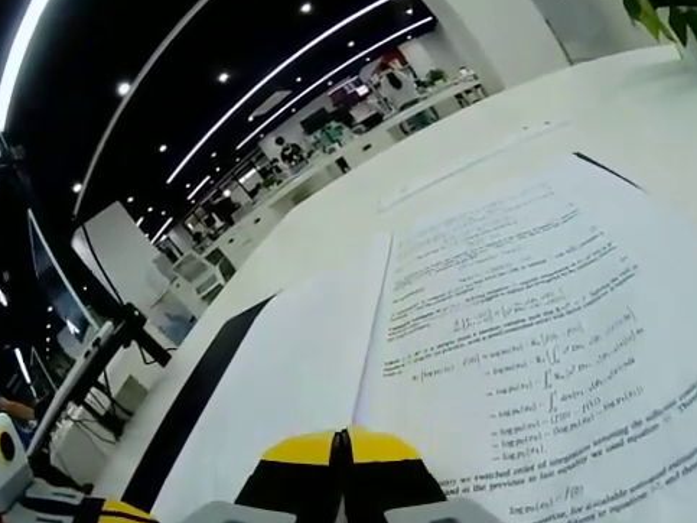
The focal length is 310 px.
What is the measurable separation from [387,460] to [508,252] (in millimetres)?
133

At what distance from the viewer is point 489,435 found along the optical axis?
8.3 cm

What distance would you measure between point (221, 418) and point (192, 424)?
0.190ft

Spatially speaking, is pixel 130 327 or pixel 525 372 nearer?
pixel 525 372

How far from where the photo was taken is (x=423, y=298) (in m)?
0.17

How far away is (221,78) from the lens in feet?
12.44

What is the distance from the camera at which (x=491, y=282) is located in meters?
0.15

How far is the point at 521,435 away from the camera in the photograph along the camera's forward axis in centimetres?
7.5

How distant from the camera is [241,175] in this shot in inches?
213.13

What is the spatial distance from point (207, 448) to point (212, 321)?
13.40 inches

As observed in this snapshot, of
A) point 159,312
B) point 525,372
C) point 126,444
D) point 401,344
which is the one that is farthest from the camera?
point 159,312

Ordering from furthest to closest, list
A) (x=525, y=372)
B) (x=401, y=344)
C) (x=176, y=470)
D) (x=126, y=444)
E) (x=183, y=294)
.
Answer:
1. (x=183, y=294)
2. (x=126, y=444)
3. (x=176, y=470)
4. (x=401, y=344)
5. (x=525, y=372)

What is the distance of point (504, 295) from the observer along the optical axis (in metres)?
0.14

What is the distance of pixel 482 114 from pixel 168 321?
429.7 centimetres

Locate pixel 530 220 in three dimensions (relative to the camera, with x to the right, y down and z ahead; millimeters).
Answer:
(116, -30, 170)

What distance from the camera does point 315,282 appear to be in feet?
1.03

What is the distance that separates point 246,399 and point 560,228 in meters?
0.24

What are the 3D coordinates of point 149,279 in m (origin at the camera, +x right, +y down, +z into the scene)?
(-2.788, 0.175, 3.634)

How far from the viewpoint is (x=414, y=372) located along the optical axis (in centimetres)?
13.1

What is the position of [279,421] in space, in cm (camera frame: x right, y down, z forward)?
(-4.1, 9.3, 15.9)

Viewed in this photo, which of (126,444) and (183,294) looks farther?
(183,294)

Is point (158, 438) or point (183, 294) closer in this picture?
point (158, 438)

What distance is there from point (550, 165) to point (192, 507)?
1.221ft
